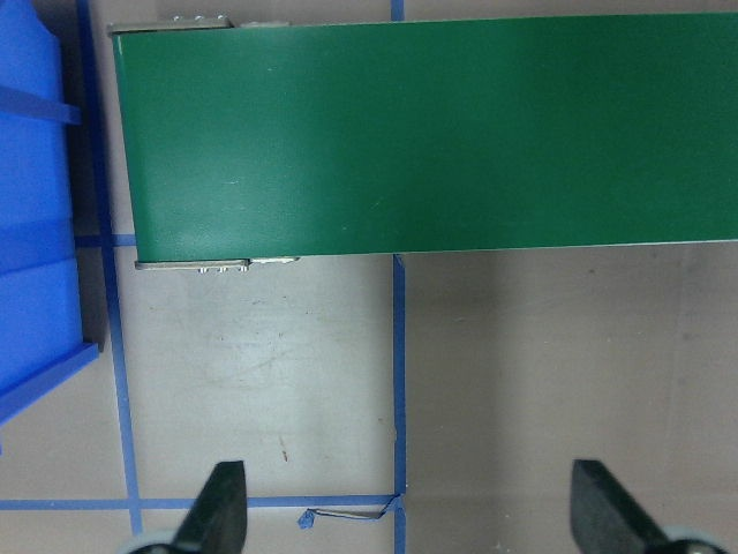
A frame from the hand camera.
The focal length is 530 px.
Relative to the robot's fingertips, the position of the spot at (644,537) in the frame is lower.
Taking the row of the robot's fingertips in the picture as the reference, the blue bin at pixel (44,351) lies above it.
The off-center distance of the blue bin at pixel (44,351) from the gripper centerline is 25 centimeters left.
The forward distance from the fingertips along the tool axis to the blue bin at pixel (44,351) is 23 centimeters.
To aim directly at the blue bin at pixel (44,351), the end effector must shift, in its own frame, down.
